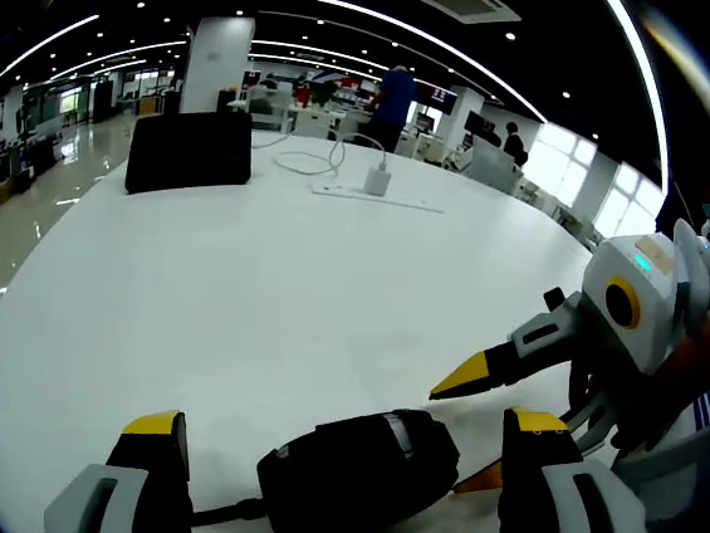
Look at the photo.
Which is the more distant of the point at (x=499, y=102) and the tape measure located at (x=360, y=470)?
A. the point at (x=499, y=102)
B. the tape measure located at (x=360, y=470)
A.

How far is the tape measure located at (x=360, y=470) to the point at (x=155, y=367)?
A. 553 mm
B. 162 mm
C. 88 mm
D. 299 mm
B.

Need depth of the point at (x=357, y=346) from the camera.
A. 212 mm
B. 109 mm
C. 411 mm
A.

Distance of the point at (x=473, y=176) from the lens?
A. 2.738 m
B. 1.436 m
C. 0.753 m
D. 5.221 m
B.

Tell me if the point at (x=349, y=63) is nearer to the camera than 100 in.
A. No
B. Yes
A.

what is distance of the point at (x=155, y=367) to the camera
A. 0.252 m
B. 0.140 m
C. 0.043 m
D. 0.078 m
B.

